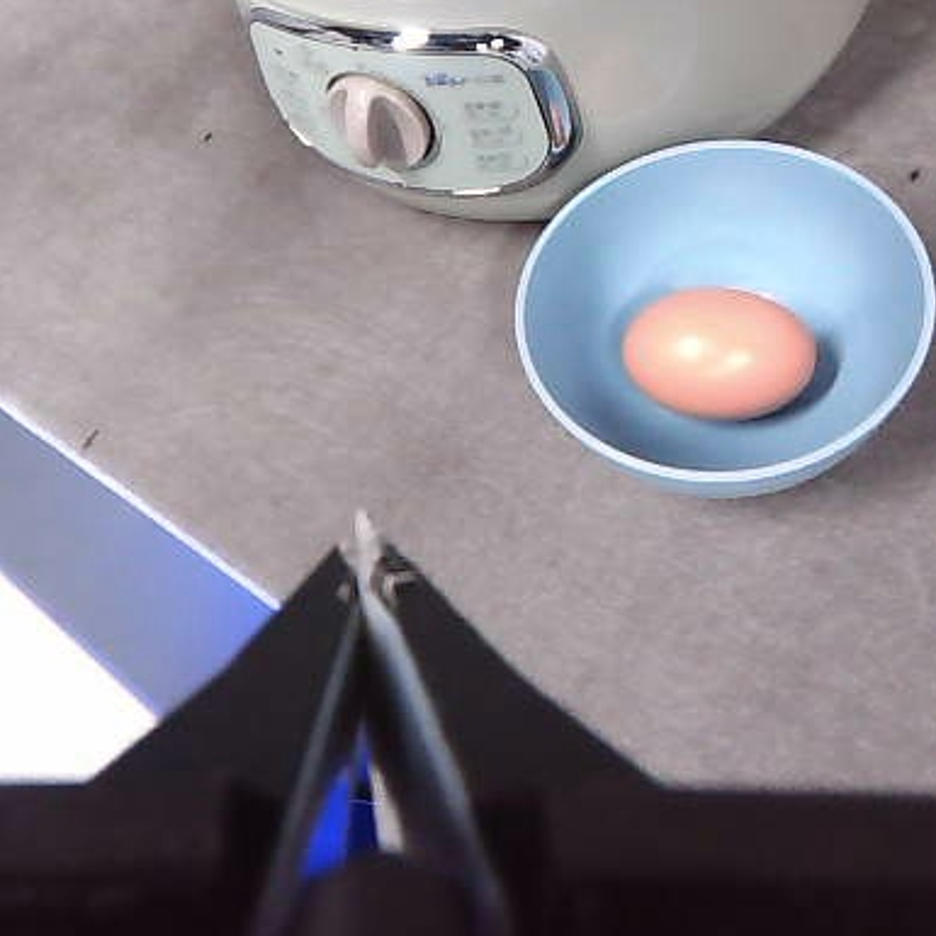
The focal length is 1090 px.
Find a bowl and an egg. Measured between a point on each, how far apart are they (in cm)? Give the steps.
Bowl: at (776, 222), depth ≈ 36.8 cm
Egg: at (713, 351), depth ≈ 34.6 cm
Difference across the image ≈ 5.1 cm
Depth difference = 36.8 − 34.6 = 2.2 cm
Total distance = √(difference across the image² + depth difference²) = √(5.1² + 2.2²) = 5.6 cm
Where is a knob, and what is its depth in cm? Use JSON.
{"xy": [387, 132], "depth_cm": 36.4}
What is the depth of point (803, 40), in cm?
36.6
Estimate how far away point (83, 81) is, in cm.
56.4
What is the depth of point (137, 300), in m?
0.480
